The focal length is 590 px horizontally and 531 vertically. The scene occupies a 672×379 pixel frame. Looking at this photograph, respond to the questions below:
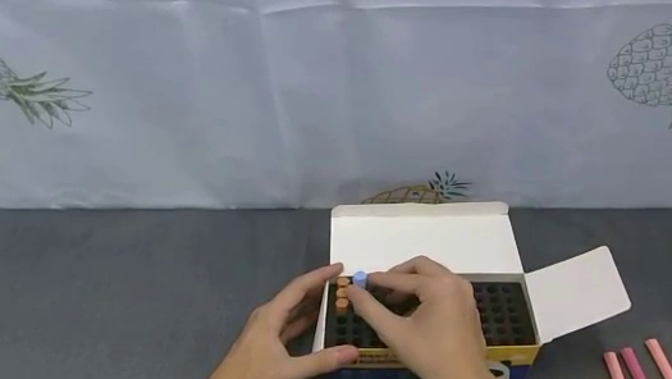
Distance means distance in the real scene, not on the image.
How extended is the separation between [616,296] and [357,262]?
21.5cm

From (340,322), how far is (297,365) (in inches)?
2.29

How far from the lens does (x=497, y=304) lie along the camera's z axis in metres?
0.505

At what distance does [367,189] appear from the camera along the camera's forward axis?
25.56 inches

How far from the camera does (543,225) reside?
0.682 m

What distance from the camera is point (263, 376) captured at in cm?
46.3

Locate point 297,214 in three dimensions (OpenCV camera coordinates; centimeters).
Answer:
(-4.4, 3.2, 68.0)

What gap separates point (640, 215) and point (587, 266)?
0.243 metres

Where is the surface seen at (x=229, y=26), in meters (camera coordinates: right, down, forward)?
(-0.085, -0.146, 0.492)

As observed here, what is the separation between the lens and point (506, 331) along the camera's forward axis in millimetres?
482

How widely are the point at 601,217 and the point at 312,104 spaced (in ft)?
1.211

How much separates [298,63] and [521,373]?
0.357m

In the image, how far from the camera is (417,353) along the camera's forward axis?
0.412 meters

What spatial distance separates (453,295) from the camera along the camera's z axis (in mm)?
418

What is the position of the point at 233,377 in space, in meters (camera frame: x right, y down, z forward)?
(-0.082, 0.169, 0.468)

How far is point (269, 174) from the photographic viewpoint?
634mm

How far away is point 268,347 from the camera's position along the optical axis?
1.575 feet
